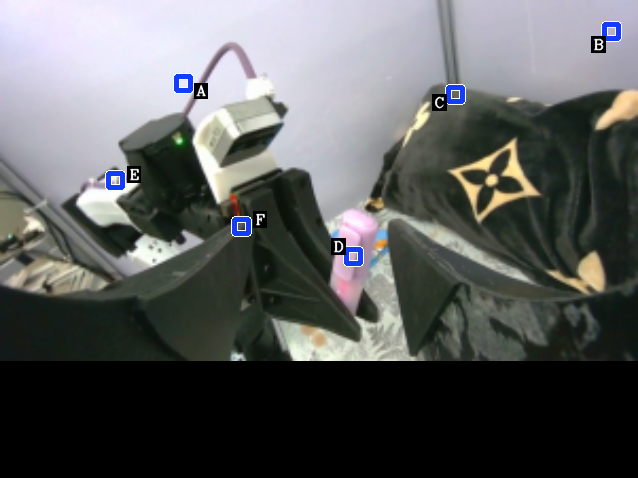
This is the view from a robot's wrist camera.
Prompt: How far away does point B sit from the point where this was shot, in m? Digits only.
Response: 0.553

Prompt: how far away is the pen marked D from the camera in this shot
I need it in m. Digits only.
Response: 0.194

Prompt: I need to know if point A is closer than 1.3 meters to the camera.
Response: Yep

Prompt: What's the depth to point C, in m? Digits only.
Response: 0.708

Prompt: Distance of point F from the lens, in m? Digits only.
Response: 0.130

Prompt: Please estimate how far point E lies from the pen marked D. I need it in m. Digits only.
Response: 0.368

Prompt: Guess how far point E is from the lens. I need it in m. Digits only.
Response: 0.419

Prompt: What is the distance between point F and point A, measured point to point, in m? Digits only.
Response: 0.632

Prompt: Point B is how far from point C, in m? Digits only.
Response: 0.264

